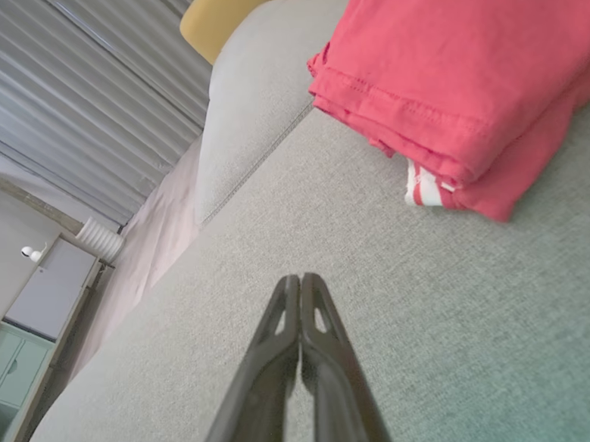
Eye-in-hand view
Next, the distance between the red jersey at (492, 68) and the cabinet at (1, 362). (in metres) Tell me briefly.
About 2.56 m, straight-line.
which is deeper the red jersey at (492, 68) or the cabinet at (1, 362)
Tell me briefly.
The cabinet is the farther one.
What is the depth value of the surface at (123, 128)? (in metres) Tell me briefly.
Its depth is about 3.65 m.
Looking at this photo, is the surface at (166, 77) or the surface at (586, 275) farther from where the picture was taken? Tell me briefly.
The surface at (166, 77), it's more distant.
Let me check the distance from the surface at (73, 306) to the surface at (416, 225). (in metres) Tell me briefly.
It comes to 2.87 m.
How far into the scene is the surface at (73, 306), counting from the camera? (in metres) Tell me briefly.
The surface at (73, 306) sits about 2.51 m away.
Say which is more distant from the camera: the surface at (257, 374) or the surface at (416, 225). Tell me briefly.
The surface at (416, 225), I'd say.
The surface at (111, 79) is how far from the camera? (in metres) Tell me briefly.
Depth: 3.44 m.
